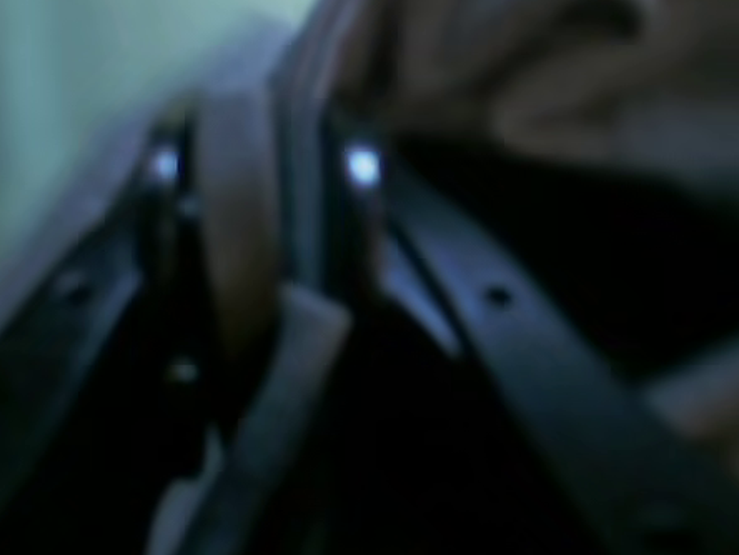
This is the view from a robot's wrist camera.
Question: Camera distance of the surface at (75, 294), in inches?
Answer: 3.3 inches

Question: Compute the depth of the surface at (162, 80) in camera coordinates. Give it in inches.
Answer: 11.5 inches

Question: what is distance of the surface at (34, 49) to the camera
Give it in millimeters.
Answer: 295 millimeters

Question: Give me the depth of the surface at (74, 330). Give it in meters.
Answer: 0.079 meters

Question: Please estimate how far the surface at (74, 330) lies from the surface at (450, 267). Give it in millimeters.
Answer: 34 millimeters

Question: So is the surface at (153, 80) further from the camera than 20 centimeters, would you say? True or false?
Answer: true

